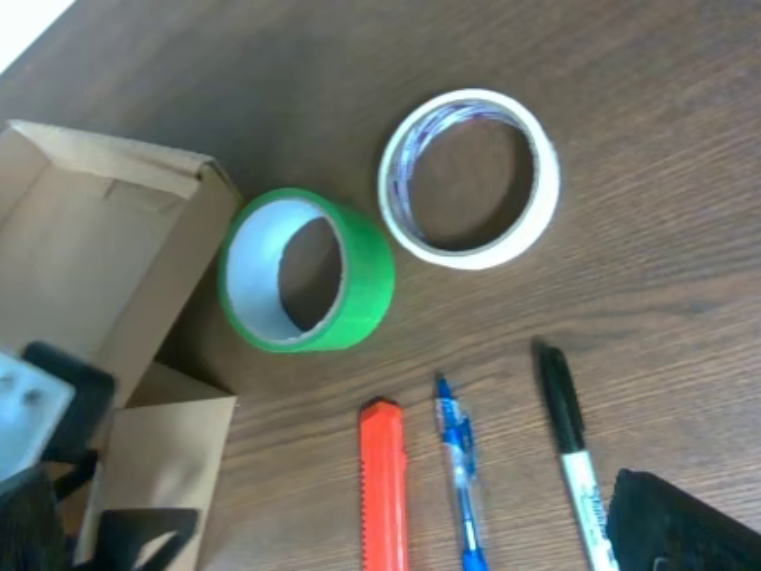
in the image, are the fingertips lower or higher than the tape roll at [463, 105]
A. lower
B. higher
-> A.
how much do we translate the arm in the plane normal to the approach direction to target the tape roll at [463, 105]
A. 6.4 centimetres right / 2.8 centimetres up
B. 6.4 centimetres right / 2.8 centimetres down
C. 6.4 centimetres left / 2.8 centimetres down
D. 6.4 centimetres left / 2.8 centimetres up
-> A.
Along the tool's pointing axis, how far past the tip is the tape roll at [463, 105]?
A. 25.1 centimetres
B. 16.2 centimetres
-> A.
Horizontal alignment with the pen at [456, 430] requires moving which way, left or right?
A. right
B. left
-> A.
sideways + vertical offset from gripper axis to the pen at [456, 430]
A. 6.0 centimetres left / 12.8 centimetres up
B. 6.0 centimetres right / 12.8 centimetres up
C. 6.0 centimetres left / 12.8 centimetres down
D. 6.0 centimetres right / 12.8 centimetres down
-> D.
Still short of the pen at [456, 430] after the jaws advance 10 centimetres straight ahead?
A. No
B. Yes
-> B.
